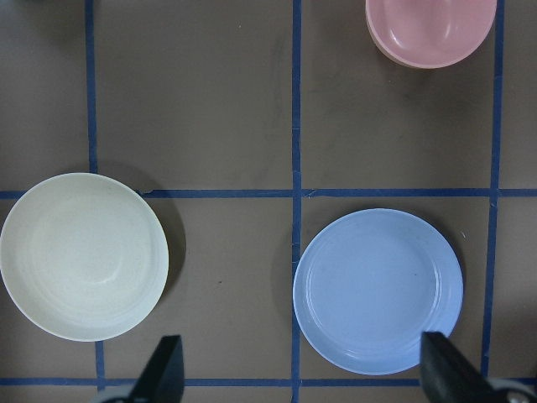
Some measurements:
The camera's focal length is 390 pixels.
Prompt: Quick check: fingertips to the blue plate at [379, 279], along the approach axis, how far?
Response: Roughly 32 cm.

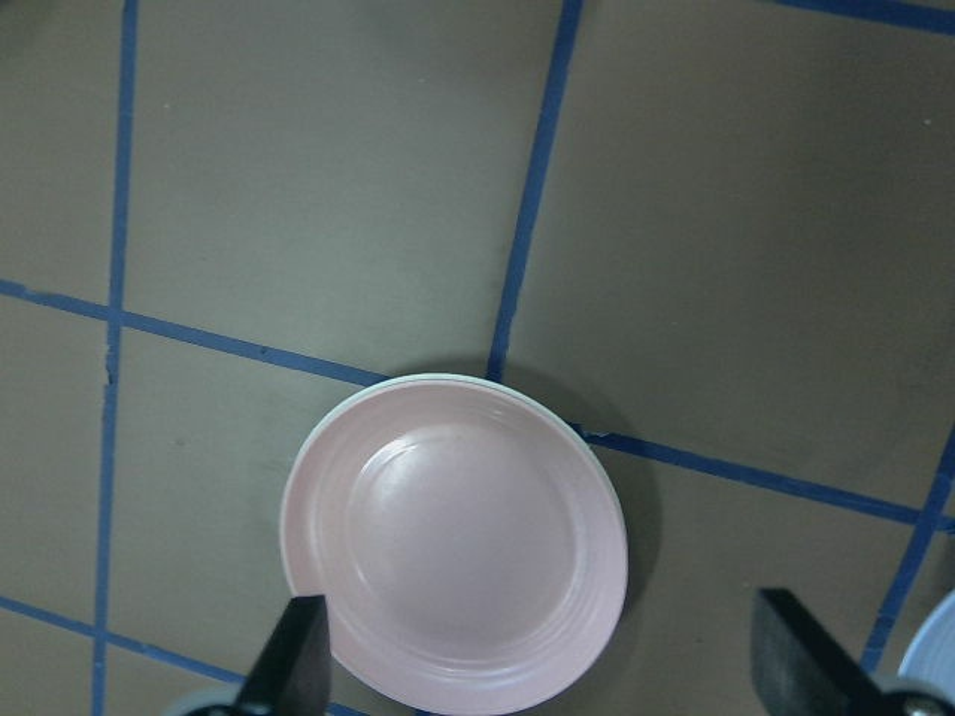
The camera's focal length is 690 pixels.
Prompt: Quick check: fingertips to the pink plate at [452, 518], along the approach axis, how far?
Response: Roughly 25 cm.

